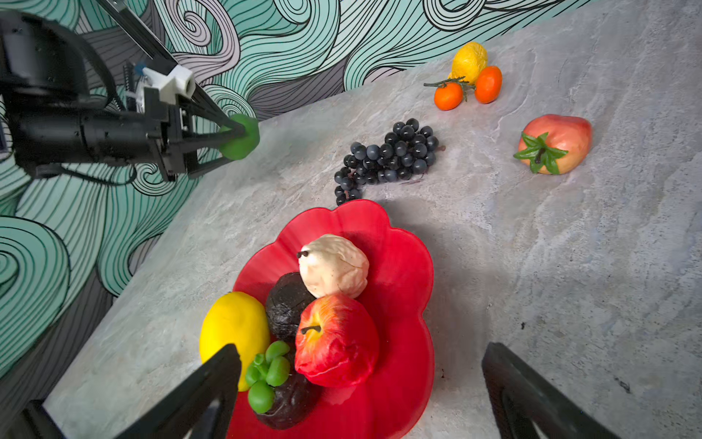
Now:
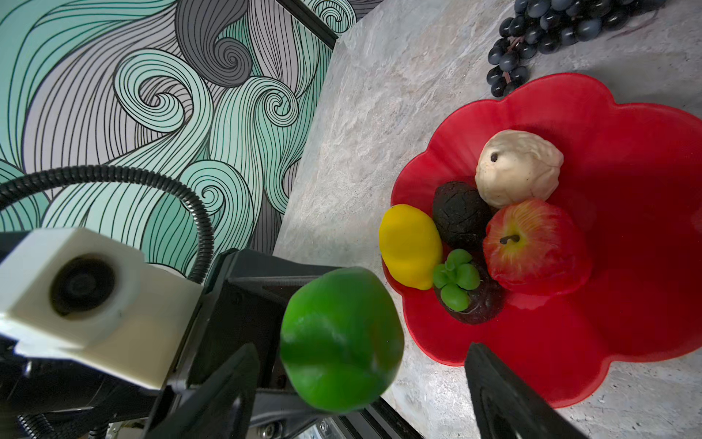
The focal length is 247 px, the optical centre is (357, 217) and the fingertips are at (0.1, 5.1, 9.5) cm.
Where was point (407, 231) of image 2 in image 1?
[234, 319]
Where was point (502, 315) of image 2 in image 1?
[313, 415]
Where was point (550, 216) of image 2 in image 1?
[342, 309]
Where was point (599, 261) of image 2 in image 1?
[385, 351]
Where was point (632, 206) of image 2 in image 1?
[403, 303]
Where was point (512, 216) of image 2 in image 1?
[316, 308]
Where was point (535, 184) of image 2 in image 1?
[341, 280]
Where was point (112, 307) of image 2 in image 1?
out of view
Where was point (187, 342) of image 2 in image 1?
out of view
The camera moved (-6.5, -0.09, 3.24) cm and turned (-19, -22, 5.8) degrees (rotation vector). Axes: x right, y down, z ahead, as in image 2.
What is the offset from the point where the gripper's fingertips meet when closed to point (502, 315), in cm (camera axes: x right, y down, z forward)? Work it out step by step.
In image 1: (313, 415)
Lens distortion: small
Corrected for the turn = (313, 415) rotated by (19, 22, -5.8) degrees = (423, 306)
Shift in x = 423 - 502 = -79 px
Pixels from centre = 423 - 357 = 66 px
Depth = (focal length * move right - pixels from centre * move ahead) / shift = (247 * (-6.5) - 66 * 3.24) / (-79) = (-1605.5 - 213.84) / (-79) = -1819.34 / (-79) = 23.0 cm
Right of the camera ≈ 13.6 cm
Down from the camera ≈ 8.6 cm
Offset = (right, down, depth) - fingertips = (13.6, 8.6, 23.0) - (0.1, 5.1, 9.5) = (13.5, 3.5, 13.5) cm
Between the fingers? no
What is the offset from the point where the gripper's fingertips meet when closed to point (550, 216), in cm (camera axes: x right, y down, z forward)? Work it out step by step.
In image 1: (342, 309)
Lens distortion: small
Corrected for the turn = (342, 309) rotated by (19, 22, -5.8) degrees = (444, 221)
Shift in x = 444 - 550 = -106 px
Pixels from centre = 444 - 357 = 87 px
Depth = (focal length * move right - pixels from centre * move ahead) / shift = (247 * (-6.5) - 87 * 3.24) / (-106) = (-1605.5 - 281.88) / (-106) = -1887.38 / (-106) = 17.8 cm
Right of the camera = (x - centre x) * depth / focal length = (550 - 357) * 17.8 / 247 = 13.9 cm
Down from the camera = (y - centre y) * depth / focal length = (216 - 217) * 17.8 / 247 = -0.1 cm
Offset = (right, down, depth) - fingertips = (13.9, -0.1, 17.8) - (0.1, 5.1, 9.5) = (13.8, -5.2, 8.3) cm
Between the fingers? no
